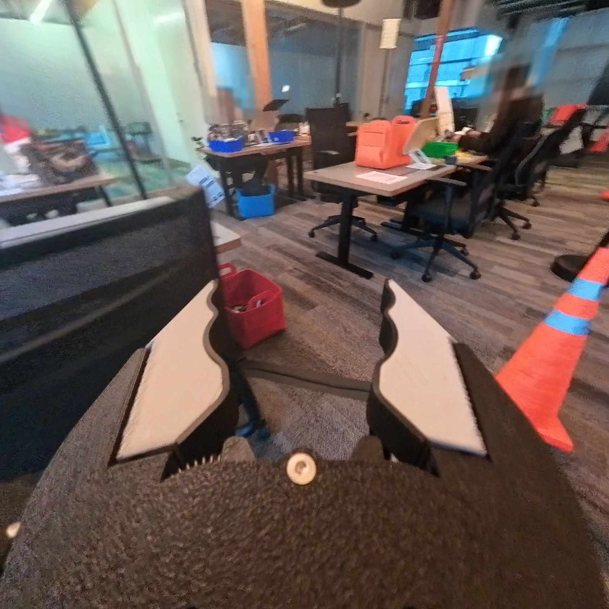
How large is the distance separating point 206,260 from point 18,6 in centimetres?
489.6

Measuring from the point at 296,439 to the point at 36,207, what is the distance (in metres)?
2.460

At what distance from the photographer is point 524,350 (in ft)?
3.302

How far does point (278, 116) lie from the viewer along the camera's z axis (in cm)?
439.5

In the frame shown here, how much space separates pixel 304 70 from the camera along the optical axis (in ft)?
15.953

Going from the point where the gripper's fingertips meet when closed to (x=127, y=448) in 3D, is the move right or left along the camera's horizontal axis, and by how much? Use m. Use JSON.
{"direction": "left", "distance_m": 0.041}

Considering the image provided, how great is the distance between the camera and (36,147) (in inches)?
69.07

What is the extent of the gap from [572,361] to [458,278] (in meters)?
1.202

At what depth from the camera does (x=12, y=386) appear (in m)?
0.256

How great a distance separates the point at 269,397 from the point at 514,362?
1.059m

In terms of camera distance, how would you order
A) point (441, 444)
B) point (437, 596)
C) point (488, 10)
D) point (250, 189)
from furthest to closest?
1. point (488, 10)
2. point (250, 189)
3. point (441, 444)
4. point (437, 596)

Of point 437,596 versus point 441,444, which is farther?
point 441,444

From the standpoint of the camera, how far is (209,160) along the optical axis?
312.9 cm

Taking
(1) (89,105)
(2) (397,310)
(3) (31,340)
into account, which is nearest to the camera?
(2) (397,310)

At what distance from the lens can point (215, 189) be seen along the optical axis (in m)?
3.165

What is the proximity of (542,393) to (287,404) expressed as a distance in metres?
1.007

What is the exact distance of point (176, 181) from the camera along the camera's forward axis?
4.567 metres

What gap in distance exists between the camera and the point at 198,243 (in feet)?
1.071

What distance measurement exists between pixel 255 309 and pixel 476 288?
1635mm

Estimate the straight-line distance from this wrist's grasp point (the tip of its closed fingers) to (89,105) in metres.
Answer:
4.935

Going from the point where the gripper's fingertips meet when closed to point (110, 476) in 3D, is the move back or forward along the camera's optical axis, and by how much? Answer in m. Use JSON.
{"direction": "back", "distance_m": 0.099}

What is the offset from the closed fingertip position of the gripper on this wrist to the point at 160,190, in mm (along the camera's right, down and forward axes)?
(-2397, -1883, 4087)

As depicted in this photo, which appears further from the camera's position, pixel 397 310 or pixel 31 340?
pixel 31 340

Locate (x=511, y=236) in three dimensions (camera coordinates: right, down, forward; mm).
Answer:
(2075, -681, 2558)

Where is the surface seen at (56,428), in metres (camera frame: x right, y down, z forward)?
(-0.294, 0.148, 0.303)

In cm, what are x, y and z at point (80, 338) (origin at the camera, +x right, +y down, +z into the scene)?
(-23.9, 3.6, 27.3)
